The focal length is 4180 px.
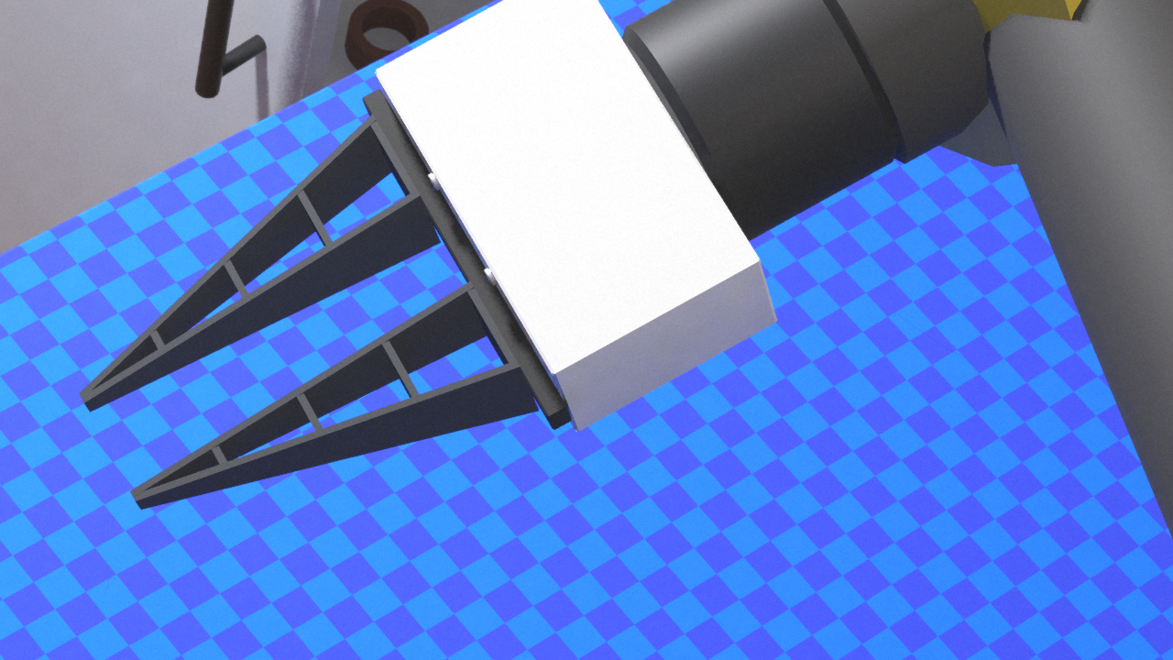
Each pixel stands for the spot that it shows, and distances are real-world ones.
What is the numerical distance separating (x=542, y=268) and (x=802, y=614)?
0.310 meters

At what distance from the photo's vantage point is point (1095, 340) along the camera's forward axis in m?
1.076

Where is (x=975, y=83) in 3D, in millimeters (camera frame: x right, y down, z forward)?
(105, -67, 1130)

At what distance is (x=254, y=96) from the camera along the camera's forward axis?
1.869 metres

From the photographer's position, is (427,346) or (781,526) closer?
(427,346)

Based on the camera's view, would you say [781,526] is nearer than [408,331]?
No

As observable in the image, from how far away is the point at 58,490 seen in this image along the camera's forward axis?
54.02 inches

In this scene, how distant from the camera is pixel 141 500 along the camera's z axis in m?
1.126

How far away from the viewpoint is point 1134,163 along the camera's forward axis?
1066 millimetres

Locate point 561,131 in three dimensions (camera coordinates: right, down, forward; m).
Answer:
(-0.007, -0.054, 1.134)

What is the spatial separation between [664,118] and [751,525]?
0.309m

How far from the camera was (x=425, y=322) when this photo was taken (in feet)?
3.695

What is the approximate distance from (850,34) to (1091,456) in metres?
0.369

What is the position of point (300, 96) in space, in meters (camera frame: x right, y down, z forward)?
(-0.126, -0.103, 1.839)

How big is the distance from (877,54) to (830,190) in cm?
4.4

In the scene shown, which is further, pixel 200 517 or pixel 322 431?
pixel 200 517

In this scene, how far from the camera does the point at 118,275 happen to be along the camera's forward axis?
142.5cm

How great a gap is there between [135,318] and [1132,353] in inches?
18.35

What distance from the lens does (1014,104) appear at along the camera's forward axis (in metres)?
1.108

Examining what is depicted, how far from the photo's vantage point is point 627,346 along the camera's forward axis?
111.1cm

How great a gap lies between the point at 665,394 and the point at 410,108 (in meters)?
0.312
